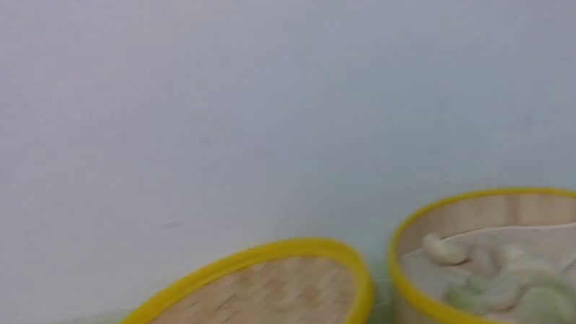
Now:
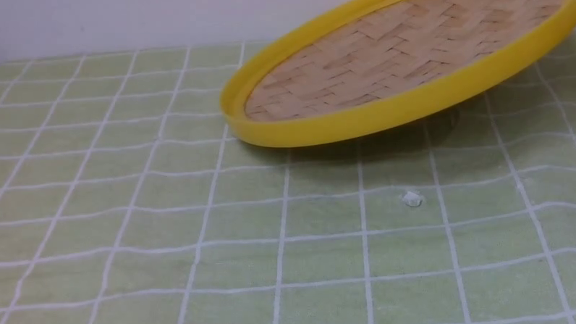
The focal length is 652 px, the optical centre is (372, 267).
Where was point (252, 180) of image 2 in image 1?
out of view
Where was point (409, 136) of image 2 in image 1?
out of view
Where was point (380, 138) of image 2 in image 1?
out of view
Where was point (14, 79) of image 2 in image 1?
out of view
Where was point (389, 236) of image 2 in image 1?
out of view
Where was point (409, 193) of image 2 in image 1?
out of view
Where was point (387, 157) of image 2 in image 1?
out of view
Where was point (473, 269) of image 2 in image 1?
out of view
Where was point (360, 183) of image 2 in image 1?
out of view
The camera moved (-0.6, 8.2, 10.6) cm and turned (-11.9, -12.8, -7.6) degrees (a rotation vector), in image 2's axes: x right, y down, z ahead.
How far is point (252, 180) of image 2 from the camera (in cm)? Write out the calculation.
Match in image 1: out of view, so can't triangulate
Depth: about 42.5 cm
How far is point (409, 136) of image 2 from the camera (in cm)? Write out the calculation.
Match in image 1: out of view, so can't triangulate
Depth: about 45.0 cm
